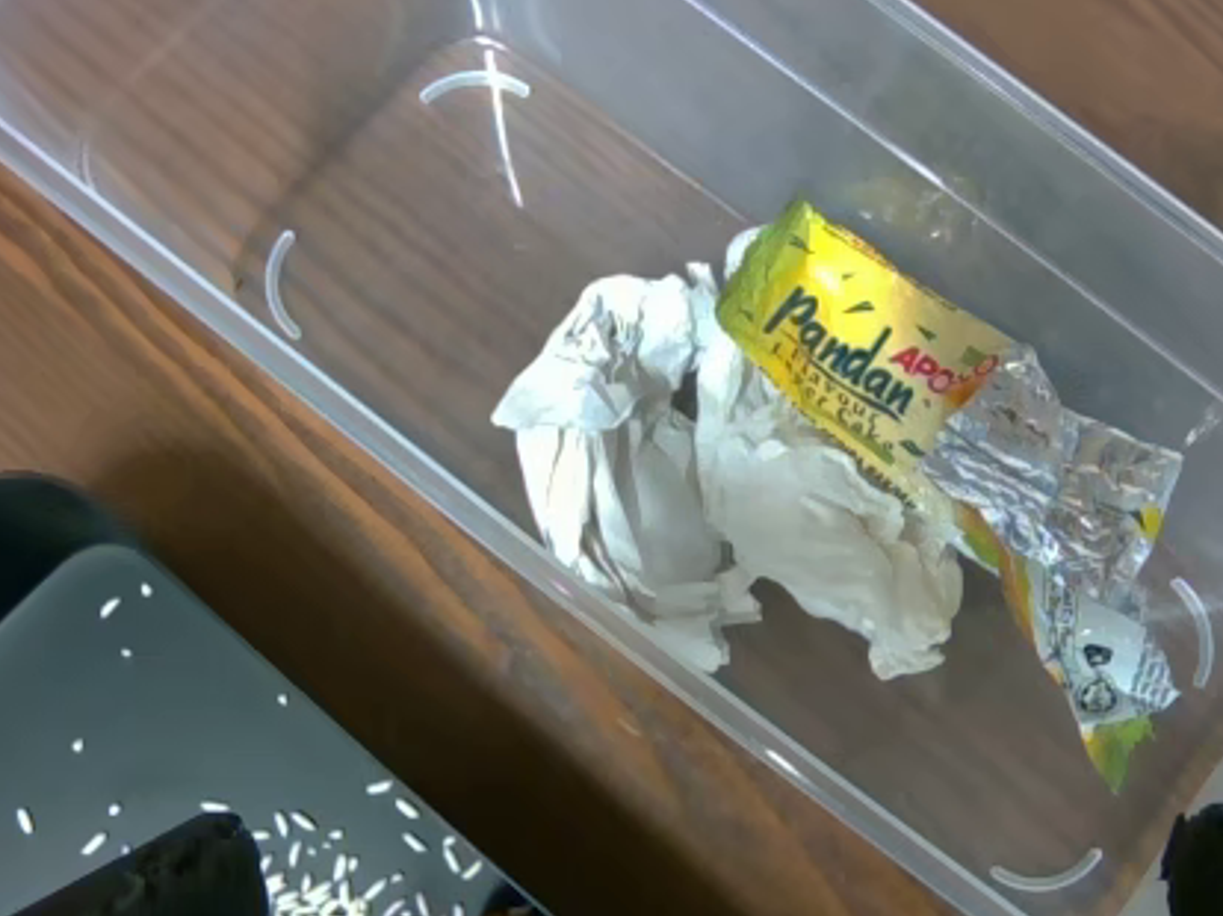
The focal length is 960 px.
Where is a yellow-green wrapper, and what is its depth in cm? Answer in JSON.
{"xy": [896, 359], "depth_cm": 24.1}
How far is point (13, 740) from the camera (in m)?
0.235
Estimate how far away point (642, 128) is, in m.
0.280
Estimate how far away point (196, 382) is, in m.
0.259
